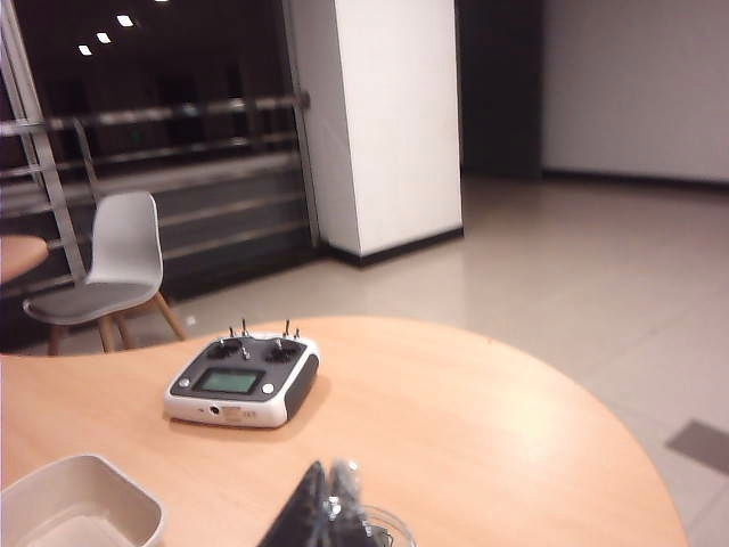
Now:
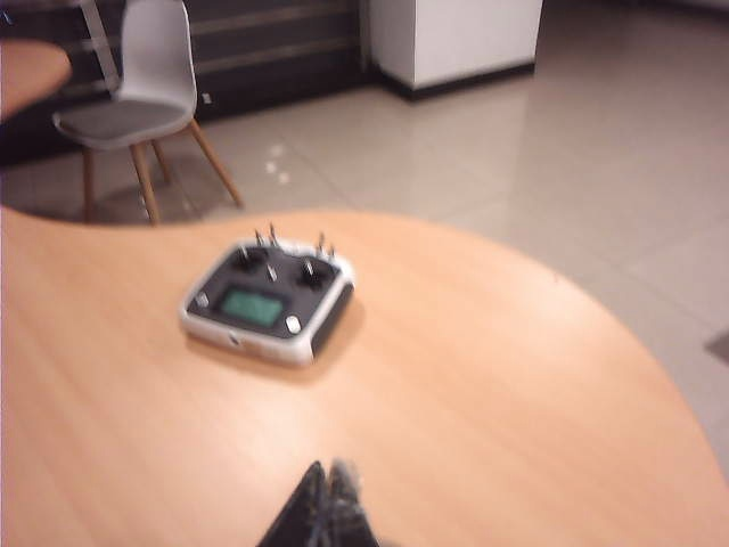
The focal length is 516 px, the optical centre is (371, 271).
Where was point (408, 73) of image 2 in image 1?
[354, 243]
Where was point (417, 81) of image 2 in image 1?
[363, 249]
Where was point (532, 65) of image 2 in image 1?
[461, 229]
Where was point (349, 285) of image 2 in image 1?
[314, 356]
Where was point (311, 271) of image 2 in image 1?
[281, 348]
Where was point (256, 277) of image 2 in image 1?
[232, 360]
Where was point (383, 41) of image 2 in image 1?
[329, 221]
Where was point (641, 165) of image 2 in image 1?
[571, 298]
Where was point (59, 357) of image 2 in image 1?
[49, 451]
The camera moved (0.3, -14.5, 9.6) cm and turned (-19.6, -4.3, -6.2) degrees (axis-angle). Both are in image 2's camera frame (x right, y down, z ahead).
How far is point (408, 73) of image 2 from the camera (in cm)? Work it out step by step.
Same point in image 1: (354, 243)
Lens distortion: small
Corrected for the turn = (354, 243) rotated by (19.6, 4.3, 6.2) degrees = (407, 56)
Shift in y = 56 - 73 = -17 px
Pixels from centre = 56 - 271 = -215 px
Depth = (focal length × move down - pixels from centre × move ahead) / shift = (516 × (-14.5) - (-215) × 9.6) / (-17) = (-7482 - (-2064)) / (-17) = -5418 / (-17) = 318.7 cm
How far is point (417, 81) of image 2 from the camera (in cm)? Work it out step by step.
Same point in image 1: (363, 249)
Lens distortion: small
Corrected for the turn = (363, 249) rotated by (19.6, 4.3, 6.2) degrees = (416, 64)
Shift in y = 64 - 81 = -17 px
Pixels from centre = 64 - 271 = -207 px
Depth = (focal length × move down - pixels from centre × move ahead) / shift = (516 × (-14.5) - (-207) × 9.6) / (-17) = (-7482 - (-1987.2)) / (-17) = -5494.8 / (-17) = 323.2 cm
